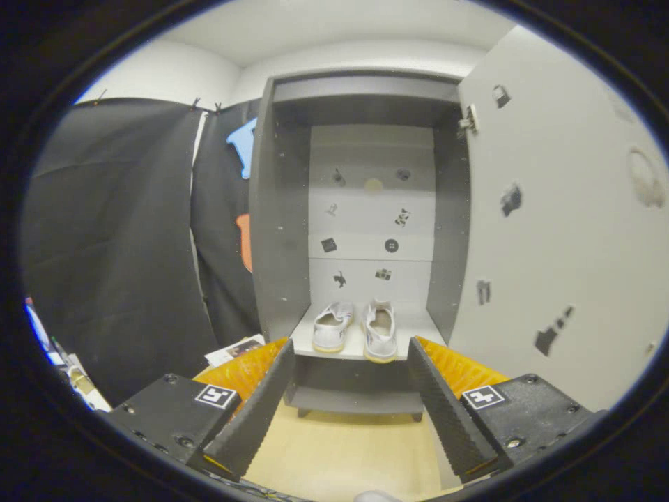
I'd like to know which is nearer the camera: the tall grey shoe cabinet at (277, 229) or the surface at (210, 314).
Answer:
Of the two, the tall grey shoe cabinet at (277, 229) and the surface at (210, 314), the one nearest the camera is the tall grey shoe cabinet at (277, 229).
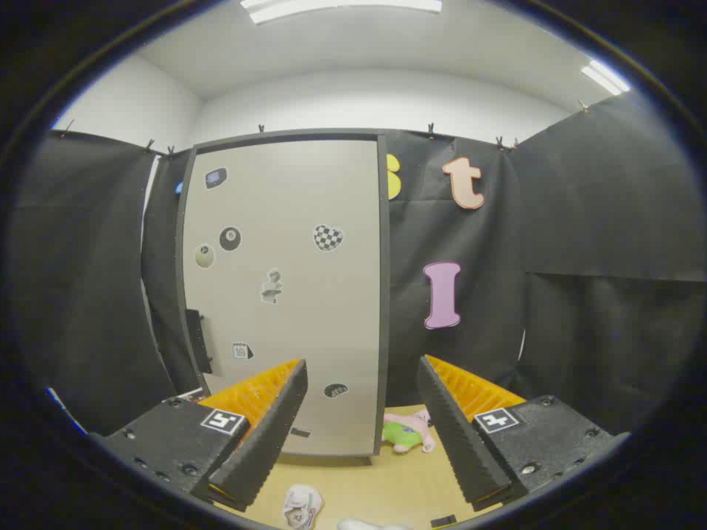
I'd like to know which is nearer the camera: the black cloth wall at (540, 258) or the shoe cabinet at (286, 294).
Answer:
Of the two, the black cloth wall at (540, 258) and the shoe cabinet at (286, 294), the one nearest the camera is the shoe cabinet.
